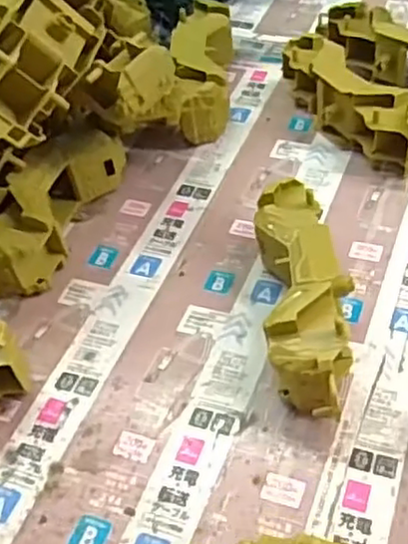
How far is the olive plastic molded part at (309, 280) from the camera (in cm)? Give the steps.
Edge pixels: (297, 179), (318, 416)
Actual span ≈ 15.4 cm
Span in the image = √((318 − 297)² + (416 − 179)²) = 238 px
Focal length ≈ 690 px
Distance = focal length × actual span ÷ span in the image = 690 × 15.4 ÷ 238 = 44.6 cm
